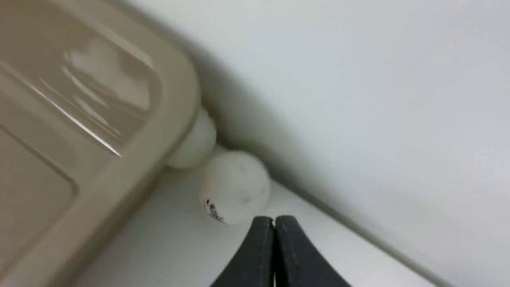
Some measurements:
**From this vantage point, how far off is the white table tennis ball at (236, 183)? Answer in millimeters.**
220 mm.

**The white table tennis ball at (236, 183) — how wide is it in reality? Answer in millimeters.**
42 mm.

